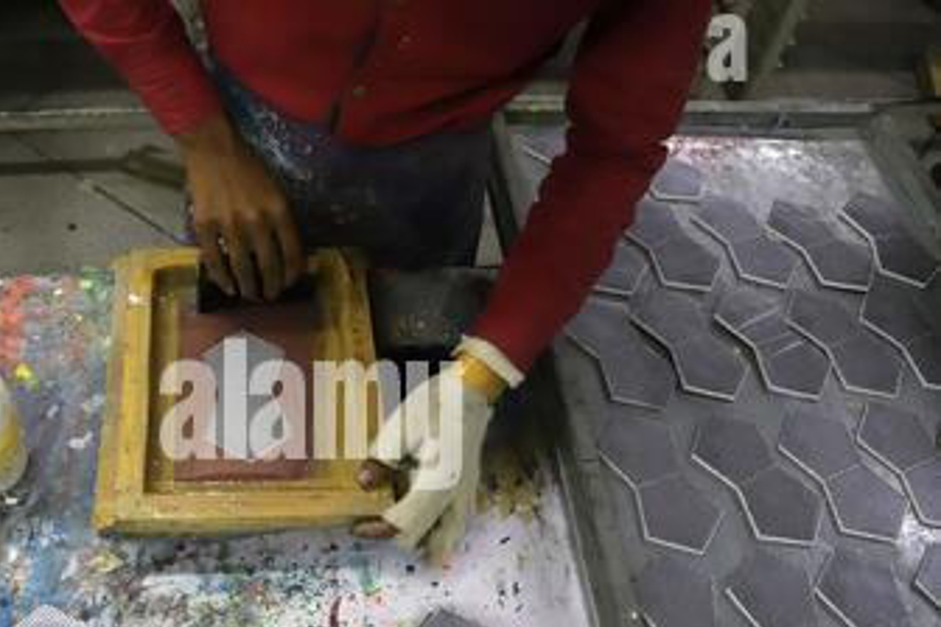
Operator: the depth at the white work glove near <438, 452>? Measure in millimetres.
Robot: The camera is 1034 mm from the white work glove near <438, 452>.
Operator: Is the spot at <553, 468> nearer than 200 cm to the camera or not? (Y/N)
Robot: Y
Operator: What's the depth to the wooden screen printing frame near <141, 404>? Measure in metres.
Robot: Somewhere near 1.095 m.
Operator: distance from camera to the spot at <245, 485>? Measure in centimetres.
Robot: I'd say 108.0 cm.
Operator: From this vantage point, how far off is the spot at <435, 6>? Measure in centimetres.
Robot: It's about 102.2 cm away.
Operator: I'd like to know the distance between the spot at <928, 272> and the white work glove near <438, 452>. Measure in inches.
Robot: Roughly 25.0 in in a straight line.
